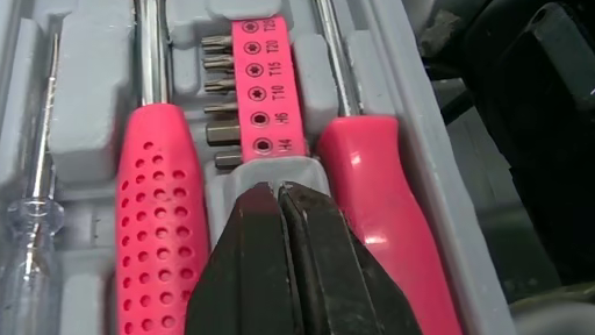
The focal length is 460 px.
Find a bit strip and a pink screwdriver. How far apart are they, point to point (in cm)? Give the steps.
Bit strip: pixel (253, 86), depth ≈ 11.7 cm
Pink screwdriver: pixel (375, 187), depth ≈ 10.3 cm
Difference across the image ≈ 3.6 cm
Depth difference = 11.7 − 10.3 = 1.4 cm
Distance = √(difference across the image² + depth difference²) = √(3.6² + 1.4²) = 3.9 cm
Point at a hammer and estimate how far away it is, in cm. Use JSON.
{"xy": [156, 222], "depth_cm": 9.8}
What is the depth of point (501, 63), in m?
0.211
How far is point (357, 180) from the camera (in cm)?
10.4
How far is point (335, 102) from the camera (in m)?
0.115
